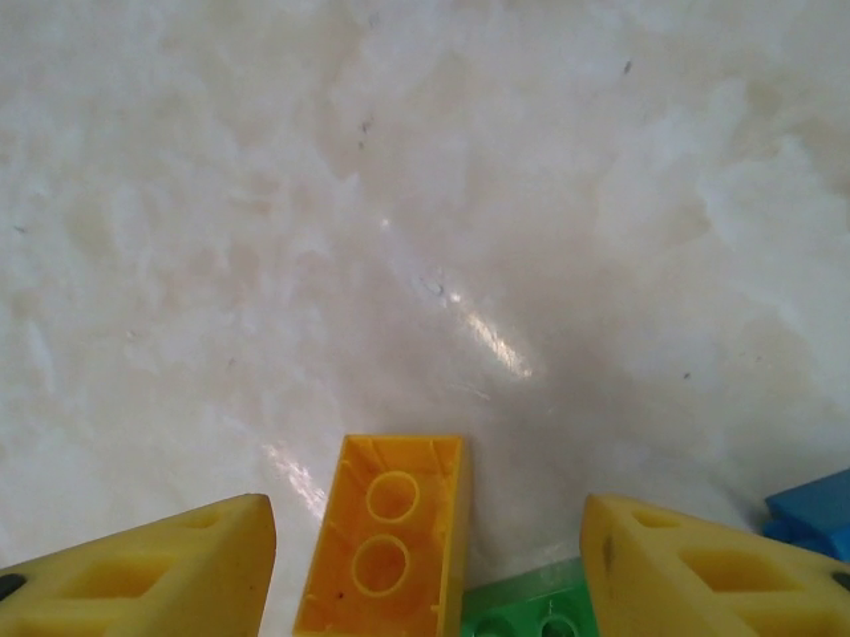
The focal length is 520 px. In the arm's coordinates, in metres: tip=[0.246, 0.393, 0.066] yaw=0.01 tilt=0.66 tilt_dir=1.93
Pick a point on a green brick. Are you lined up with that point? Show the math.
Green brick: at (529, 613)
Spot straight below the gripper: (464, 493)
Gap right in the picture ≈ 0.015 m
Gap up in the picture ≈ -0.026 m
Picture right, in the arm's axes = (cos(yaw), sin(yaw)) = (cos(0.01), sin(0.01)) = (1.000, 0.010)
Picture up, in the arm's axes = (-sin(yaw), cos(yaw)) = (-0.010, 1.000)
Move = gap right × picture right + gap up × picture up = 0.015 × (1.000, 0.010) + (-0.026) × (-0.010, 1.000) = (0.015, -0.026) m
Target = tip + move = (0.246, 0.393) + (0.015, -0.026) = (0.261, 0.367) m
Distance to move = √(0.015² + (-0.026)²) = 0.030 m
Lined up (within 0.02 m)? 0.030 ≥ 0.02, so no
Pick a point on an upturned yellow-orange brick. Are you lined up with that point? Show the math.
Upturned yellow-orange brick: at (383, 542)
Spot straight below the gripper: (464, 493)
Gap right in the picture ≈ -0.017 m
Gap up in the picture ≈ -0.010 m
Picture right, in the arm's axes = (cos(yaw), sin(yaw)) = (cos(0.01), sin(0.01)) = (1.000, 0.010)
Picture up, in the arm's axes = (-sin(yaw), cos(yaw)) = (-0.010, 1.000)
Move = gap right × picture right + gap up × picture up = -0.017 × (1.000, 0.010) + (-0.010) × (-0.010, 1.000) = (-0.017, -0.010) m
Target = tip + move = (0.246, 0.393) + (-0.017, -0.010) = (0.229, 0.383) m
Distance to move = √((-0.017)² + (-0.010)²) = 0.01972 m
Lined up (within 0.02 m)? 0.01972 < 0.02, so yes
